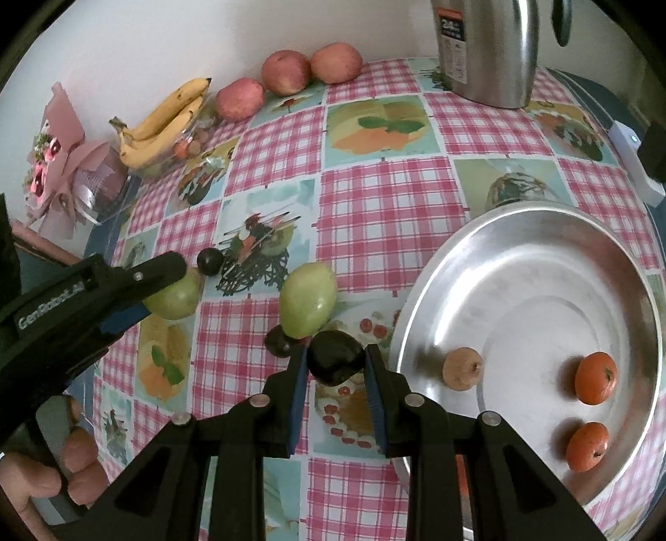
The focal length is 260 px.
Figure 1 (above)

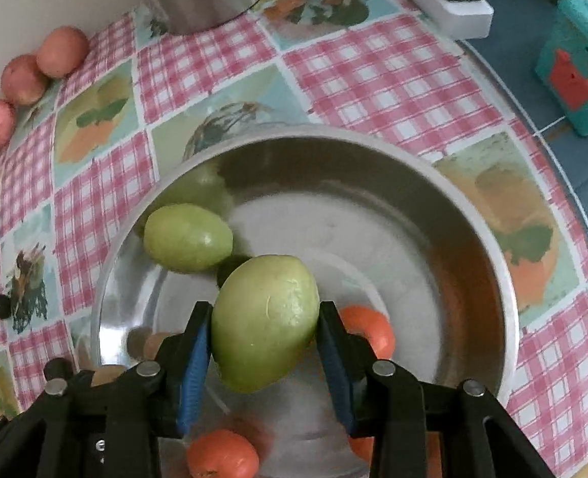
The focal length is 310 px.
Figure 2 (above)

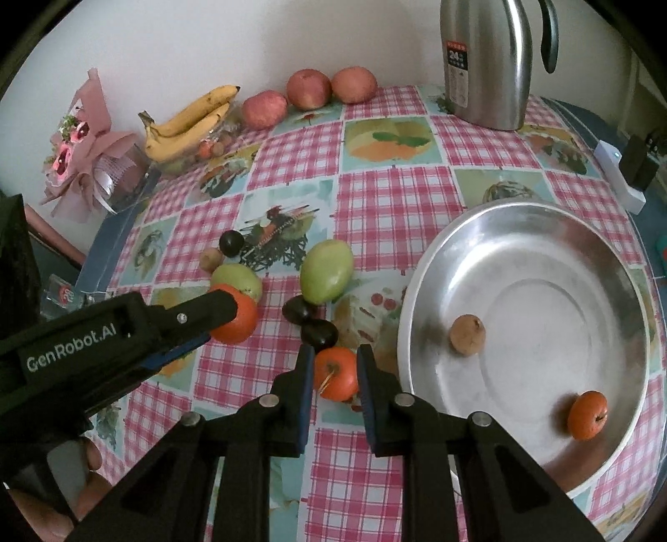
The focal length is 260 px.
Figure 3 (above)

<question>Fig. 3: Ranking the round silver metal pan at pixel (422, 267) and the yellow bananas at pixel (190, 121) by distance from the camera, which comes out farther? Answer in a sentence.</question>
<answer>It would be the yellow bananas.</answer>
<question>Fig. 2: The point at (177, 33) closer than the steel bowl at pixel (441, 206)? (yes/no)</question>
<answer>No.</answer>
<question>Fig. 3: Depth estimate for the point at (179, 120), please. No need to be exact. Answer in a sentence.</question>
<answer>Its depth is about 34 cm.</answer>
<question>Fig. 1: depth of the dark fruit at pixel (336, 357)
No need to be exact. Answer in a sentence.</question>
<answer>Its depth is about 11 cm.</answer>
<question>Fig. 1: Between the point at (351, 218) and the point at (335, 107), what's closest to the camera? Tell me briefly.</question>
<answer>Going with the point at (351, 218).</answer>
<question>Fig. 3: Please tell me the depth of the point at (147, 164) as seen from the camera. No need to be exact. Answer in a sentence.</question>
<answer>The camera is 48 cm from the point at (147, 164).</answer>
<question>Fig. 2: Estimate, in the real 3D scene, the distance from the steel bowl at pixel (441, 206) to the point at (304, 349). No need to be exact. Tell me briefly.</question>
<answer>10 cm or so.</answer>
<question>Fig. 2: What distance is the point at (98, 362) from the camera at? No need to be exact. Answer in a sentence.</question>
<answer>Its depth is about 15 cm.</answer>
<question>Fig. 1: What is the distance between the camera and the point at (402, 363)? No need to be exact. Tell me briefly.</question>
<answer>13 cm or so.</answer>
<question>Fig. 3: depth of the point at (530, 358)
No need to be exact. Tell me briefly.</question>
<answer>Roughly 14 cm from the viewpoint.</answer>
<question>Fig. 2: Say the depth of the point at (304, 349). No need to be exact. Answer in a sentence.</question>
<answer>I'd say 11 cm.</answer>
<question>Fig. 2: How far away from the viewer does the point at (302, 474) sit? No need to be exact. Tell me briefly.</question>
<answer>Estimated at 15 cm.</answer>
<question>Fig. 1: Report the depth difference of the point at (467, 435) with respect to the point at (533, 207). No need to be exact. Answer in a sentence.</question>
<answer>Depth difference is -7 cm.</answer>
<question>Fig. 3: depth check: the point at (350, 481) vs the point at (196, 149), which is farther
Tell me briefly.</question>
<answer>the point at (196, 149)</answer>
